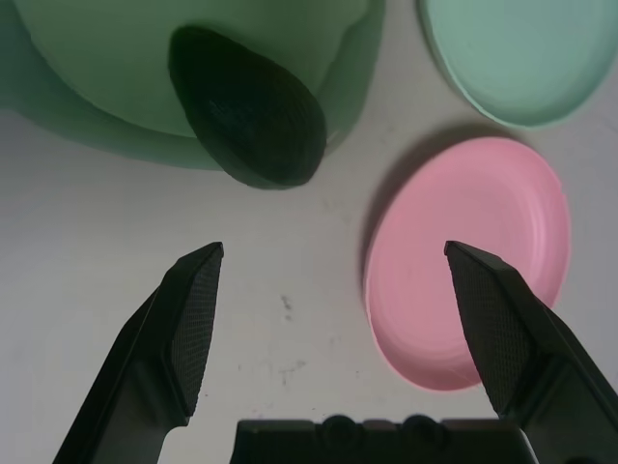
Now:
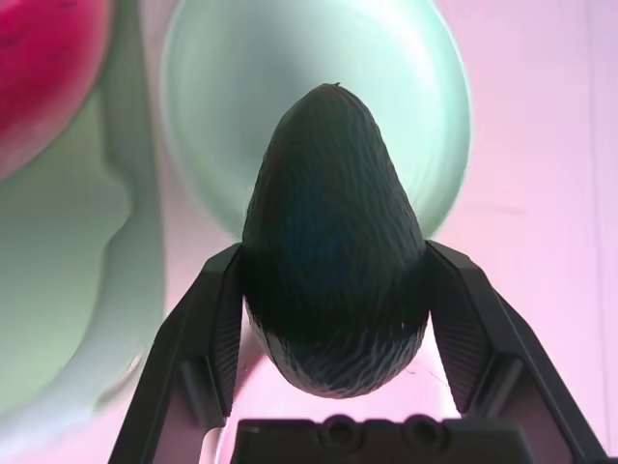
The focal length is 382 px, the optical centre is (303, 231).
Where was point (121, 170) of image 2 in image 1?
out of view
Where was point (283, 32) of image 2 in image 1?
out of view
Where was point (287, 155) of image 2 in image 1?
out of view
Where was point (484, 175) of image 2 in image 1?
out of view
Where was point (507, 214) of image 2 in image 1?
out of view
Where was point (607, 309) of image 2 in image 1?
out of view
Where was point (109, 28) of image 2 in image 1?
out of view
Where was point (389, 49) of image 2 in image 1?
out of view
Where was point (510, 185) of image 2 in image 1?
out of view
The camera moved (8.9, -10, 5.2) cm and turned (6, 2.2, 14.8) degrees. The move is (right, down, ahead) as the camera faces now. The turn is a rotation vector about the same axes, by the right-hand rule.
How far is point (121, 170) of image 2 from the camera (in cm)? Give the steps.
Match in image 1: out of view, so can't triangulate
Depth by eye ≈ 18.5 cm
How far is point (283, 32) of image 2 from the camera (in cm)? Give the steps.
Match in image 1: out of view, so can't triangulate
Depth by eye ≈ 21.2 cm
